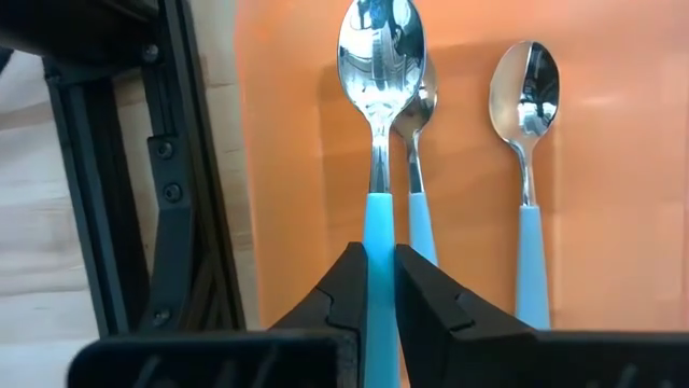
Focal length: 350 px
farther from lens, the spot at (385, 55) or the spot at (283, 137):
spot at (283, 137)
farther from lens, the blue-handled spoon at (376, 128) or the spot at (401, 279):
blue-handled spoon at (376, 128)
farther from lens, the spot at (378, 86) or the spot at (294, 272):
spot at (294, 272)
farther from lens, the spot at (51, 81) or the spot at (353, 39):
spot at (51, 81)
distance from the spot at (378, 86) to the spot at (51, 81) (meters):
0.17
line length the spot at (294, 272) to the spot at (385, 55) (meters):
0.12
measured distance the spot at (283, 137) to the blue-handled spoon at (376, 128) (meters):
0.08
